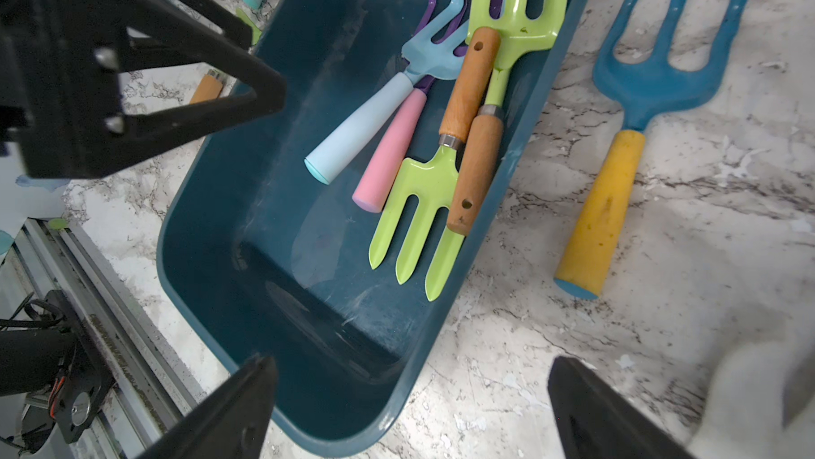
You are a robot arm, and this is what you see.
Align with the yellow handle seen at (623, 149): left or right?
right
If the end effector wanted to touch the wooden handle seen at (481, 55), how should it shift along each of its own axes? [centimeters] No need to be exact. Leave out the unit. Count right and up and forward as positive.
[5, 8, 17]
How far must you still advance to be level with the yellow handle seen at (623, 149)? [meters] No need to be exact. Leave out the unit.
0.12
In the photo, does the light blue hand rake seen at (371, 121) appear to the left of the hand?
yep
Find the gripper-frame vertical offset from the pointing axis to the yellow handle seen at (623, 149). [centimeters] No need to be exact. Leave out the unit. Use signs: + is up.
3
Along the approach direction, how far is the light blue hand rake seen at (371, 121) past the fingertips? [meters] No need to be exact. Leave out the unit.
0.16
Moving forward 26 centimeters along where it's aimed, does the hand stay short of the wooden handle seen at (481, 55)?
nope
